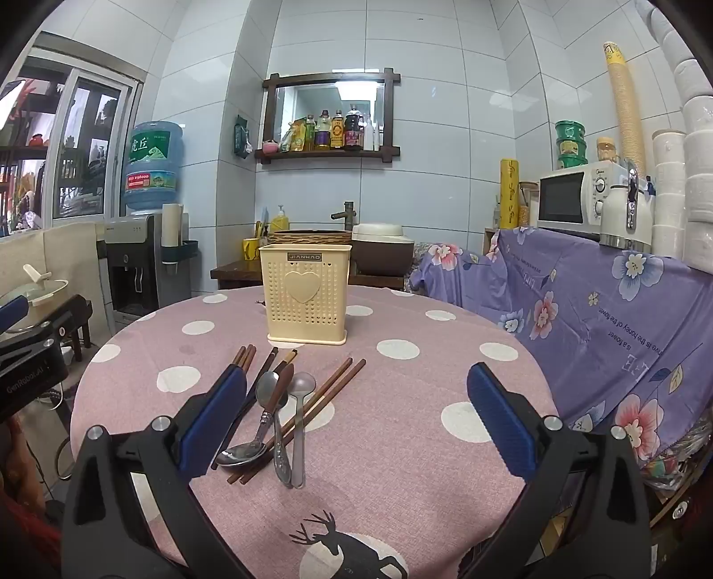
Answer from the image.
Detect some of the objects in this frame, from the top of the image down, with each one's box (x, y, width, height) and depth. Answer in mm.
- green plastic container: [558, 155, 30, 14]; 779 mm
- white paper roll: [161, 204, 22, 43]; 845 mm
- yellow soap bottle: [270, 205, 20, 27]; 1370 mm
- yellow cup: [242, 238, 18, 23]; 1292 mm
- beige plastic basket: [260, 244, 91, 101]; 415 mm
- metal spoon: [216, 371, 71, 96]; 184 mm
- metal spoon: [288, 372, 28, 117]; 311 mm

